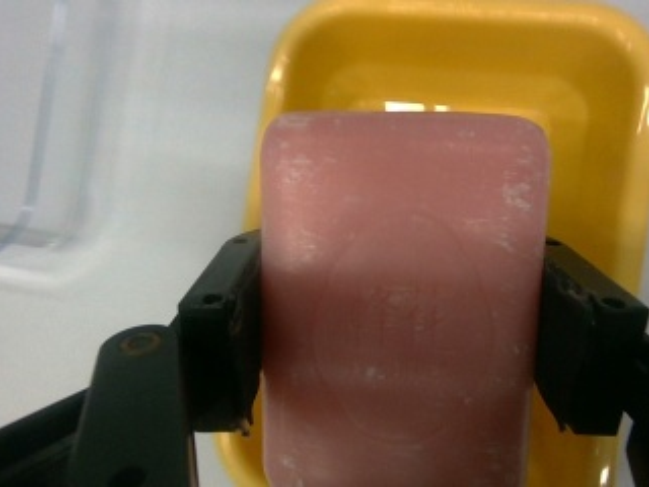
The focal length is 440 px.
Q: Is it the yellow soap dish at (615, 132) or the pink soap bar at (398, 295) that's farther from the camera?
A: yellow soap dish
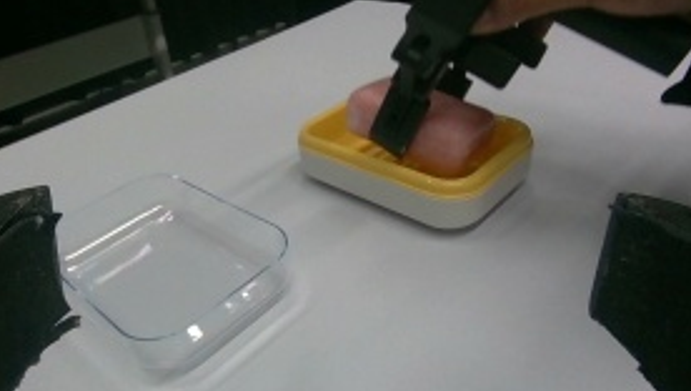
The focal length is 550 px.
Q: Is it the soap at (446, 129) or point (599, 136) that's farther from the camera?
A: point (599, 136)
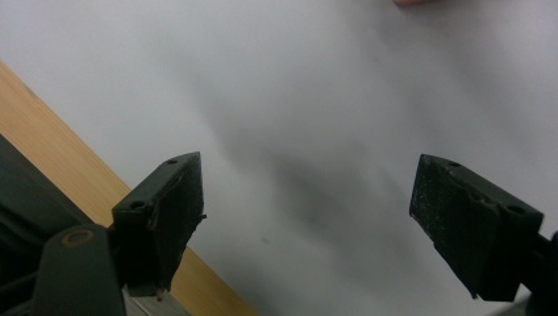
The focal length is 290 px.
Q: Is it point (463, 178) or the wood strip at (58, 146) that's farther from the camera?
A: wood strip at (58, 146)
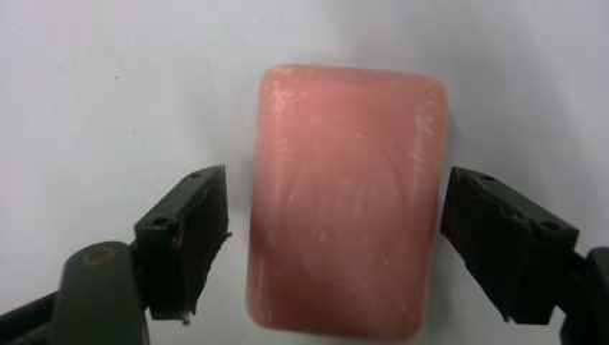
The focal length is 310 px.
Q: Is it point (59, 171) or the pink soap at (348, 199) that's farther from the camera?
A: point (59, 171)
